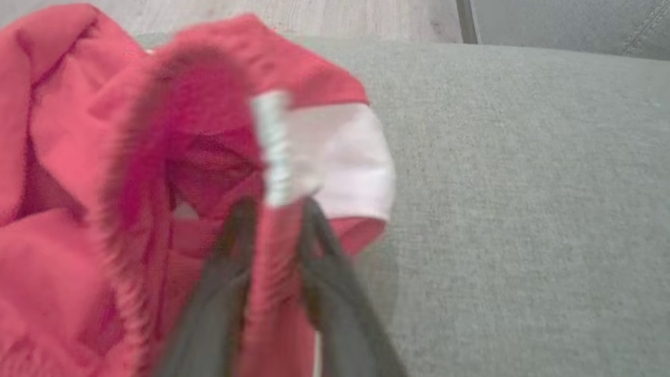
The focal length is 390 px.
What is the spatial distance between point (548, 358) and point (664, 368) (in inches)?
1.48

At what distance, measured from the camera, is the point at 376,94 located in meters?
0.21

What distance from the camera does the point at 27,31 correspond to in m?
0.11

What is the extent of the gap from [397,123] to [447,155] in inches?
1.12

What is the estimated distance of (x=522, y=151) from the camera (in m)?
0.19

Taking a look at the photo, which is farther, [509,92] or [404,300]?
[509,92]

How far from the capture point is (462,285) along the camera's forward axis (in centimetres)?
15.0

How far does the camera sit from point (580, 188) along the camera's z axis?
0.583 feet

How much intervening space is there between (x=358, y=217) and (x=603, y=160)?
13.4 centimetres

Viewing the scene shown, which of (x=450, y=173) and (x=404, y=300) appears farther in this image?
(x=450, y=173)

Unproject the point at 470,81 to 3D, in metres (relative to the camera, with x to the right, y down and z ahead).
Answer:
(0.073, -0.059, 0.220)

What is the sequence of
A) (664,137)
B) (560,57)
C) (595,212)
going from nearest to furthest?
(595,212) → (664,137) → (560,57)

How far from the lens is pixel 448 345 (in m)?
0.14

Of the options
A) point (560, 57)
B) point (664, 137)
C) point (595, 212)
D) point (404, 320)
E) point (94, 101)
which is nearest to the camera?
point (94, 101)

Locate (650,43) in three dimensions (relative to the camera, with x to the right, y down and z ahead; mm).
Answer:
(285, -132, 377)

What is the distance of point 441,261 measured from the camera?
0.15 metres

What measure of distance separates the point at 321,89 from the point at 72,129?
7.6 centimetres

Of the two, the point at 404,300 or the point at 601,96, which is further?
the point at 601,96

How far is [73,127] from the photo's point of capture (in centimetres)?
10.4

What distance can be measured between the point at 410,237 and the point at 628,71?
180mm

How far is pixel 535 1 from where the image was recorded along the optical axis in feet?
1.60

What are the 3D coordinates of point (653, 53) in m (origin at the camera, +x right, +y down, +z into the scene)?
(0.288, -0.123, 0.379)

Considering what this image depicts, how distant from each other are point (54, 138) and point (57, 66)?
3.1cm
